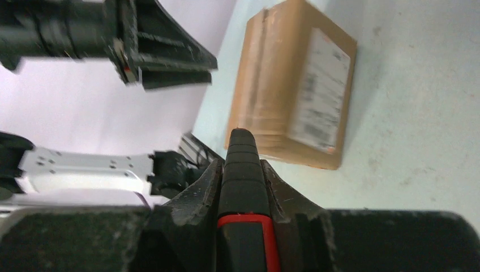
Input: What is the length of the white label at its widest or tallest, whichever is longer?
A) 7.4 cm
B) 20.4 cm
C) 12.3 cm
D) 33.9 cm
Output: C
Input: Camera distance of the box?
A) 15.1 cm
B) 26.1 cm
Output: B
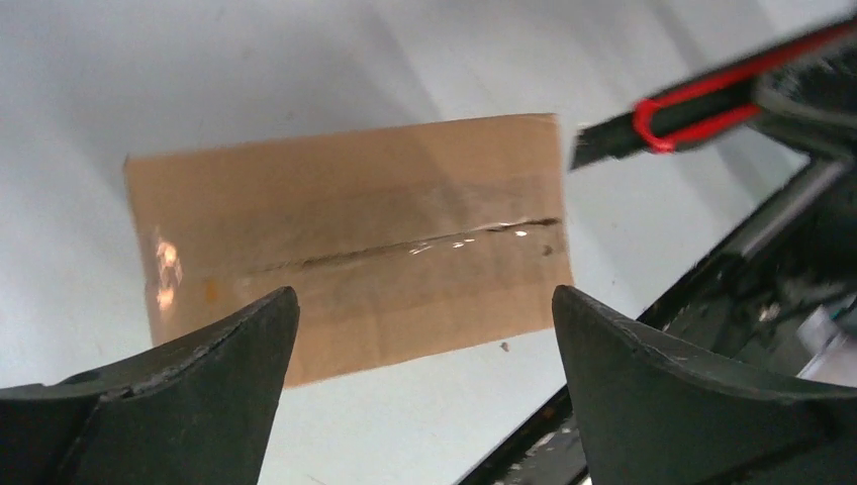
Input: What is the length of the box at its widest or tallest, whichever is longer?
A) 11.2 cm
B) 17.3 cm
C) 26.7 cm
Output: B
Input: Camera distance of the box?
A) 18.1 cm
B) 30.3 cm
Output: A
